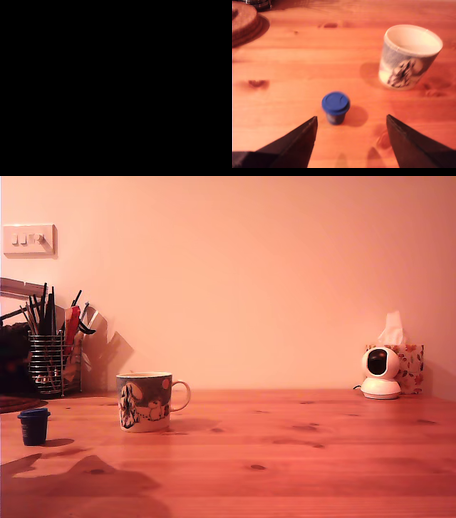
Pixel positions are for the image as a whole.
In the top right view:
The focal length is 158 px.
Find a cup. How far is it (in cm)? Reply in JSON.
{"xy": [408, 55], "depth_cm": 21.8}
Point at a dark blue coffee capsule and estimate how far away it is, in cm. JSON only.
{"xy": [336, 106], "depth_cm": 17.6}
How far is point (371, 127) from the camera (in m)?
0.205
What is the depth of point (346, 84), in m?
0.253
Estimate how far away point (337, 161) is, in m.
0.176
